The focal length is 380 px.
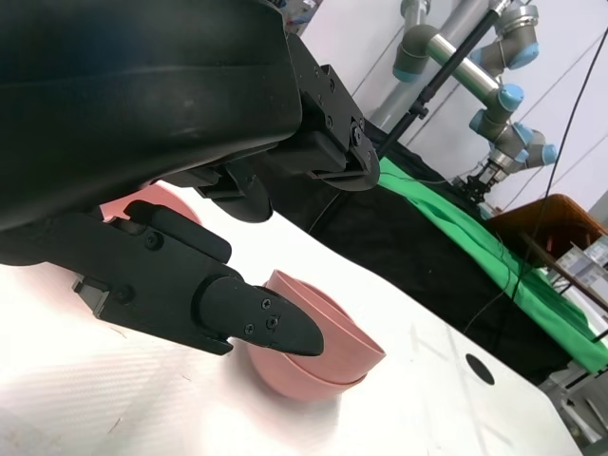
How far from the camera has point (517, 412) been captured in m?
0.57

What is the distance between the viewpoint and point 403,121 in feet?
2.62

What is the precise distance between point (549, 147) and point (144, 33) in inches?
61.14

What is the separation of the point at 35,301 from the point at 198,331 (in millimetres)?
223

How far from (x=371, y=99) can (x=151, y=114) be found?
190.7cm

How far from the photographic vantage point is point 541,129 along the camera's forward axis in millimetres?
1770

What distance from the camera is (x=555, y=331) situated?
35.02 inches

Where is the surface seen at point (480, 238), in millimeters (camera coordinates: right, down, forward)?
(444, 28, 974)

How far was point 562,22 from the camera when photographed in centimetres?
160.3

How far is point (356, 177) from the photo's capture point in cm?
14.5

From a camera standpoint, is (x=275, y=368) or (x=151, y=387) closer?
(x=151, y=387)

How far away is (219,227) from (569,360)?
36.71 inches

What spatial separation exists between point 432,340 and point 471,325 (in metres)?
0.40

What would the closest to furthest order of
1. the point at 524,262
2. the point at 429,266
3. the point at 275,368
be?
1. the point at 275,368
2. the point at 429,266
3. the point at 524,262

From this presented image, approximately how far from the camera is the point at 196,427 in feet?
0.83

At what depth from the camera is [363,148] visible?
142mm

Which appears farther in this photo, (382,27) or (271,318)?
(382,27)

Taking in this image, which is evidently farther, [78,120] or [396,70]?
[396,70]

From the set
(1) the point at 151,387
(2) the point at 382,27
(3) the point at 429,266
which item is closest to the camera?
(1) the point at 151,387

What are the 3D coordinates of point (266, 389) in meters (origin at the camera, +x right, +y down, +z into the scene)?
(-0.036, 0.137, 0.316)

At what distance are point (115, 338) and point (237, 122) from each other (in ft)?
0.82

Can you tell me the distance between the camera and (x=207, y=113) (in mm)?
68

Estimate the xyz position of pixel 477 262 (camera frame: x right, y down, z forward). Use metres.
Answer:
(0.395, 0.081, 0.880)
